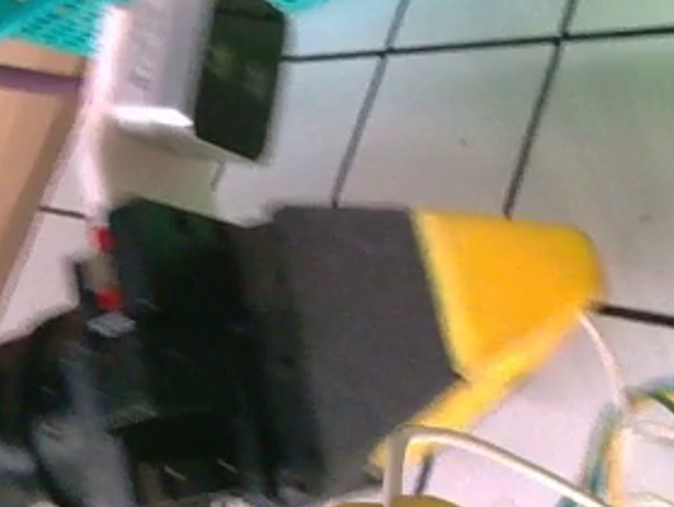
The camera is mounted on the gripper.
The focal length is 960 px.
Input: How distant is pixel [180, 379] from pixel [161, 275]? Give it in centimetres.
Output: 2.1 cm
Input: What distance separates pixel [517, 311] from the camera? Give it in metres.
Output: 0.188 m
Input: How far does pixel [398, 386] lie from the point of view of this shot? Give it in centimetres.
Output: 18.8 cm
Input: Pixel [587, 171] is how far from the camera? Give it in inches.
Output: 12.9 in
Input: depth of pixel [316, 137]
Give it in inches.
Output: 17.8 in
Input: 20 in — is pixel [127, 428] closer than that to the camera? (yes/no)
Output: yes
